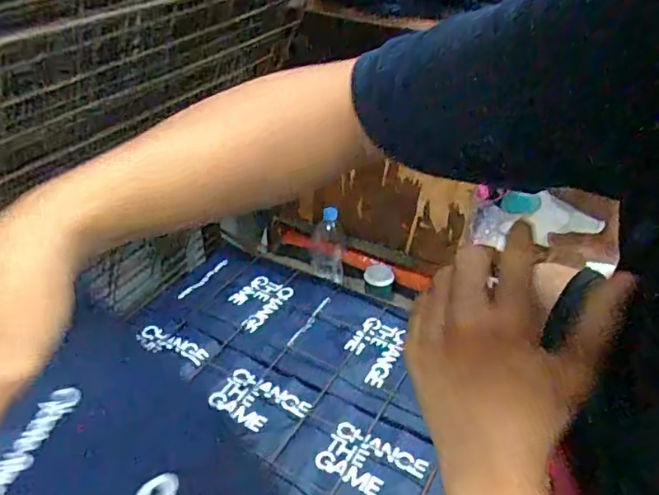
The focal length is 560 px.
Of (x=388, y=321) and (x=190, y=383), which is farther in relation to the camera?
(x=388, y=321)

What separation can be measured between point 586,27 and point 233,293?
0.84 metres

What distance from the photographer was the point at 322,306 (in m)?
1.08

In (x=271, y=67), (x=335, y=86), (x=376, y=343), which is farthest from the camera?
(x=376, y=343)

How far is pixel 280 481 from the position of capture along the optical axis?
0.79m

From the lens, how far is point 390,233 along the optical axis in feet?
4.75

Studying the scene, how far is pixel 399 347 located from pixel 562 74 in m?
0.67

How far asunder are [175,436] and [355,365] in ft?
1.04

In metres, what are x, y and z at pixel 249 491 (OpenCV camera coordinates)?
(-0.112, 0.339, 0.776)

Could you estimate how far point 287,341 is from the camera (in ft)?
3.35

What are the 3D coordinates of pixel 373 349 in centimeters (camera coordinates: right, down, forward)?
(7.9, 18.3, 100.5)

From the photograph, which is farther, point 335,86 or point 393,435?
point 393,435

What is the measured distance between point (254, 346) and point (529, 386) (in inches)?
30.58

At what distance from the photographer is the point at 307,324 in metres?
1.05

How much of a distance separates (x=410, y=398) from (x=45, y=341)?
74.0 centimetres

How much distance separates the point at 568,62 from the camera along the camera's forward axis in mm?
408

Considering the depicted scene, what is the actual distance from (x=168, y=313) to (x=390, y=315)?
42.1 centimetres

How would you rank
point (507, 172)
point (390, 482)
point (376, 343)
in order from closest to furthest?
point (507, 172)
point (390, 482)
point (376, 343)

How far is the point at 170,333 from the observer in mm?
1015

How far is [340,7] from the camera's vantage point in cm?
88.8

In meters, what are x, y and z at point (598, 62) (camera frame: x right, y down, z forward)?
(0.199, -0.137, 0.411)

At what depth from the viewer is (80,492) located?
0.72 meters
